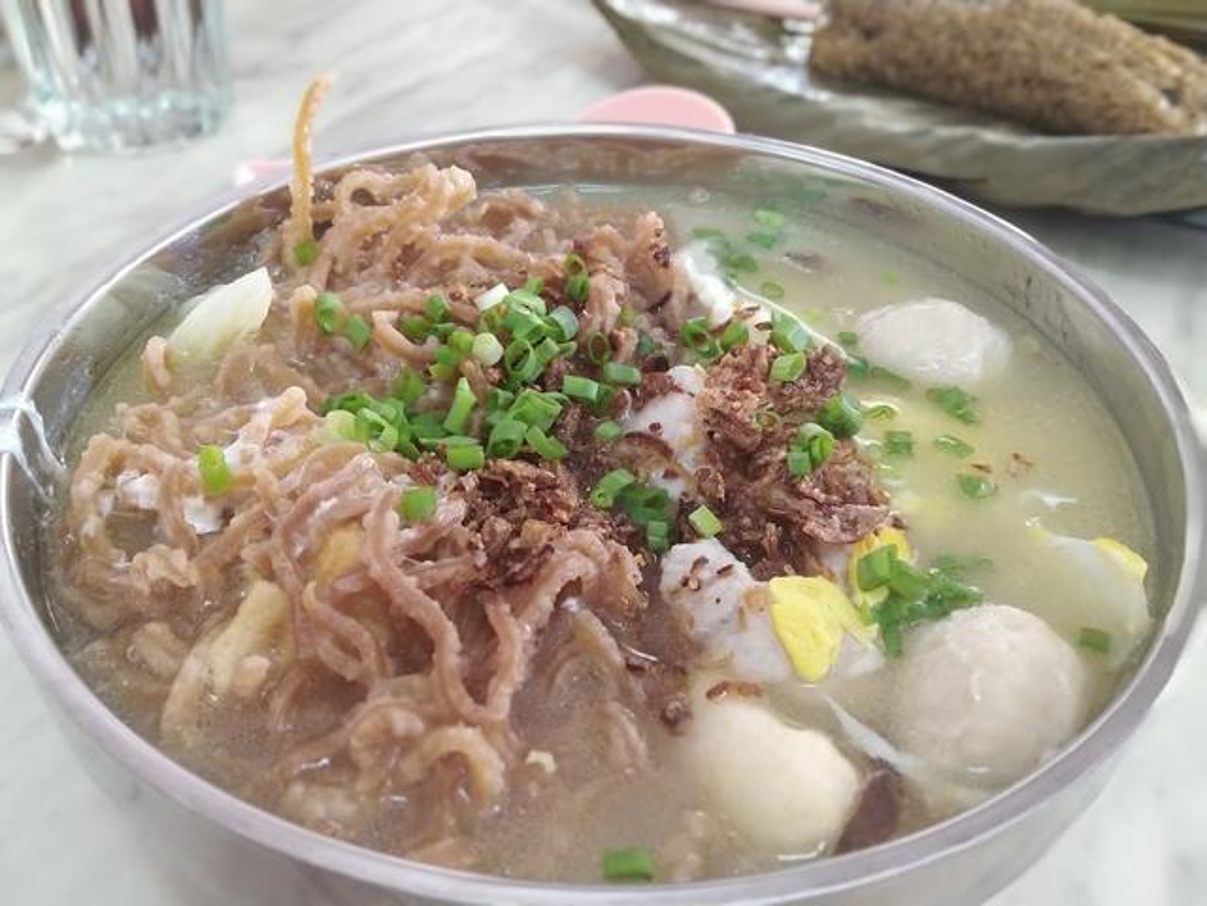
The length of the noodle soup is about 0.18 metres.
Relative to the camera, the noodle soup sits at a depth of 0.32 metres.
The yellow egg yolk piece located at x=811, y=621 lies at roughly 0.31 metres from the camera.
